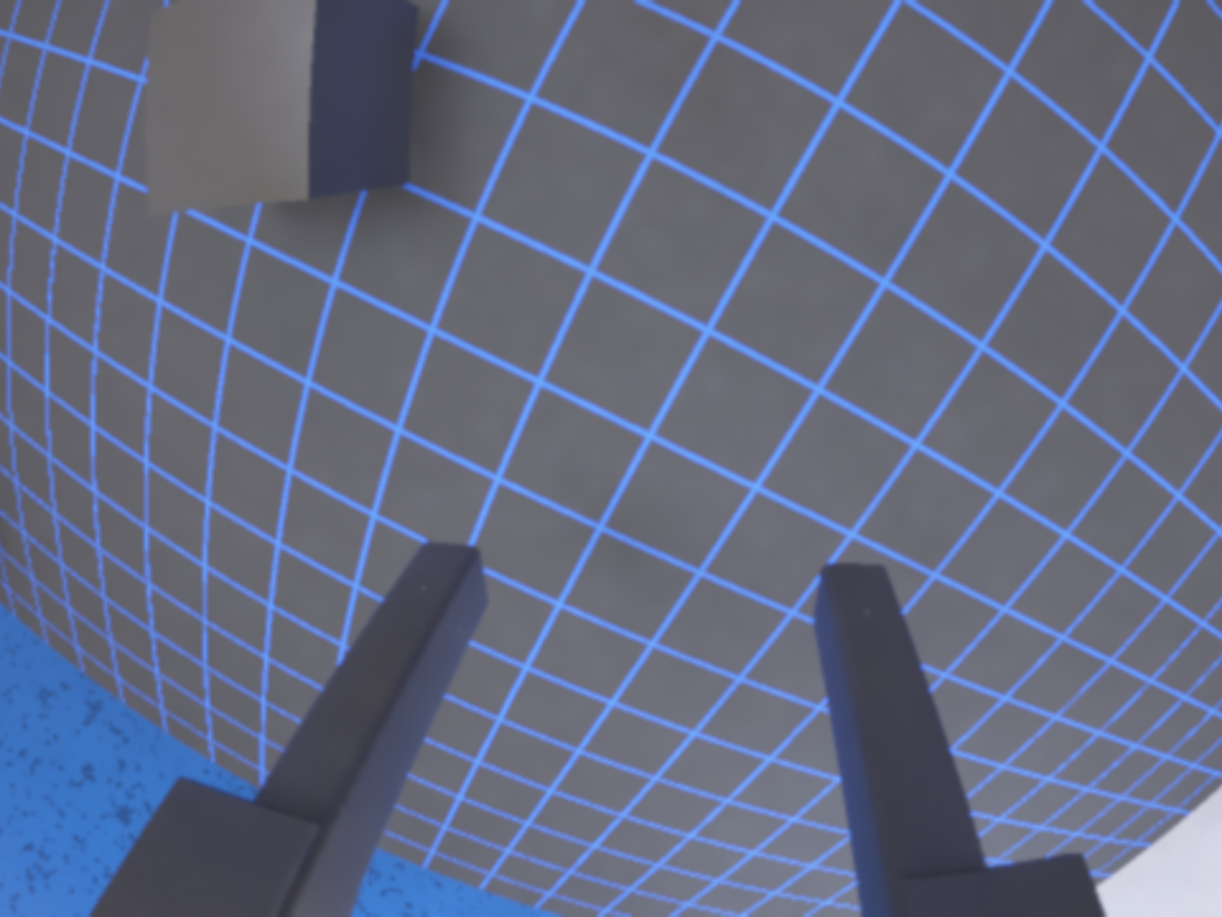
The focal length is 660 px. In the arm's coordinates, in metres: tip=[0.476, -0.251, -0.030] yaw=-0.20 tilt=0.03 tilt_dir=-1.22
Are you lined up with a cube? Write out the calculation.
Cube: at (276, 100)
Where the gripper would land: (667, 446)
Error right in the picture ≈ -0.075 m
Error up in the picture ≈ 0.092 m
Picture right, in the arm's axes = (cos(yaw), sin(yaw)) = (cos(-0.20), sin(-0.20)) = (0.980, -0.199)
Picture up, in the arm's axes = (-sin(yaw), cos(yaw)) = (0.199, 0.980)
Move = error right × picture right + error up × picture up = -0.075 × (0.980, -0.199) + 0.092 × (0.199, 0.980) = (-0.055, 0.105) m
New position = tip + move = (0.476, -0.251) + (-0.055, 0.105) = (0.421, -0.146) m
Distance to move = √((-0.055)² + 0.105²) = 0.119 m
Lined up (within 0.02 m)? 0.119 ≥ 0.02, so no
